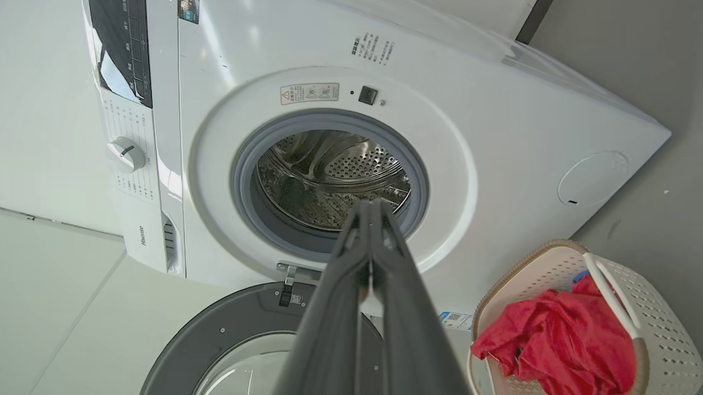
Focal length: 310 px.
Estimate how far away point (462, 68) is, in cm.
38.8
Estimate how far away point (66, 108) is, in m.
1.064
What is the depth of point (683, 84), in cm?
47.5
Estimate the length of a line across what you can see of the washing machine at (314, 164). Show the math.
Actual span ≈ 87.1 cm
Edges: (116, 193), (648, 116)
Apparent span = sqrt((648 - 116)^2 + (193 - 116)^2) = 538 px
